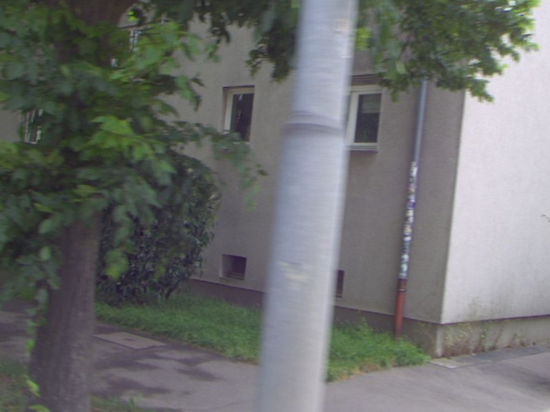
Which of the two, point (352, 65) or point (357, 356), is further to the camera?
point (357, 356)

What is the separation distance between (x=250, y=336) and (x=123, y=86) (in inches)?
190

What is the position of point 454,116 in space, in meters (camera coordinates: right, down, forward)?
(2.28, -1.08, 8.26)

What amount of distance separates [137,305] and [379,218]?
11.4ft

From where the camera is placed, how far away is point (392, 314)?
858 centimetres

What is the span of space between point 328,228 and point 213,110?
925 centimetres

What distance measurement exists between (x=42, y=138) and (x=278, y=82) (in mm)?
1995

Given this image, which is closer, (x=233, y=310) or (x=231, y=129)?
(x=233, y=310)

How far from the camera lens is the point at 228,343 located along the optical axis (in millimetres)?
7236

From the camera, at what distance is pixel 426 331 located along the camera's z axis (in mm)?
8233

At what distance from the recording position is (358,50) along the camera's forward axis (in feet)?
7.04

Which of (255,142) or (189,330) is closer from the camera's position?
(189,330)

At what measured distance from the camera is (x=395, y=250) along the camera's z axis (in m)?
8.62

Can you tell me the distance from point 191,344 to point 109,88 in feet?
15.8

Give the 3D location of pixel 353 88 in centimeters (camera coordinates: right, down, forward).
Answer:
(25, -36, 212)

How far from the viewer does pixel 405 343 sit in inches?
321

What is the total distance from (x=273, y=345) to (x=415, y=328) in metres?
2.20

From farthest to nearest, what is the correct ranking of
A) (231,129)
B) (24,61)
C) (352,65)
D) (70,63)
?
(231,129) > (70,63) > (24,61) > (352,65)

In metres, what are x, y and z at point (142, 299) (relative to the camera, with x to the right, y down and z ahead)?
(-1.97, 1.37, 9.95)

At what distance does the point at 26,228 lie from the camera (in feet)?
10.4

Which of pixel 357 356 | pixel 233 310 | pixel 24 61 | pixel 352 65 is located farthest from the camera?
pixel 233 310

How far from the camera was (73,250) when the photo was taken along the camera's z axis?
3.47 meters

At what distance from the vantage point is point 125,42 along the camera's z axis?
3322mm
